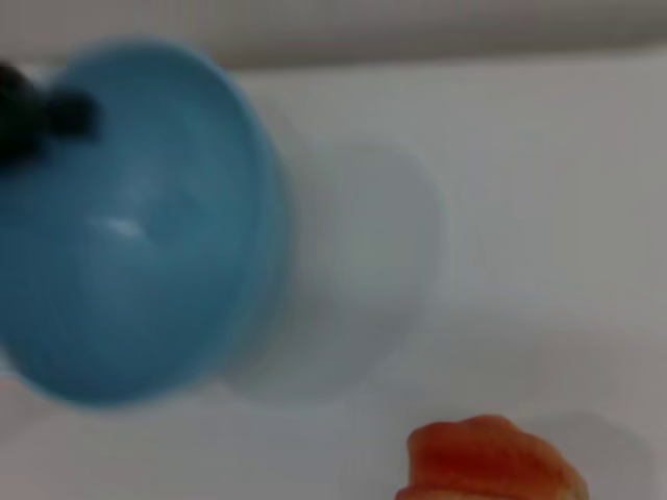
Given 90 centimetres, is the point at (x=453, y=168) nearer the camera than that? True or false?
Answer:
true
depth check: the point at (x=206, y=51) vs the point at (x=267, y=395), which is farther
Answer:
the point at (x=206, y=51)
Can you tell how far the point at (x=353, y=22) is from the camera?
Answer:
42.0 centimetres
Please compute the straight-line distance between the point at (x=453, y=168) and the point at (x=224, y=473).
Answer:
20.2 centimetres
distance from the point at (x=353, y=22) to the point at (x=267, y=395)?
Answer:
24.8 centimetres
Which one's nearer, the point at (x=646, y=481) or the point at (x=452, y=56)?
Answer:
the point at (x=646, y=481)
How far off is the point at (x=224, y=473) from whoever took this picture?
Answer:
32.0 centimetres
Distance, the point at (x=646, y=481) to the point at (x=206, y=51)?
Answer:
41.6 centimetres
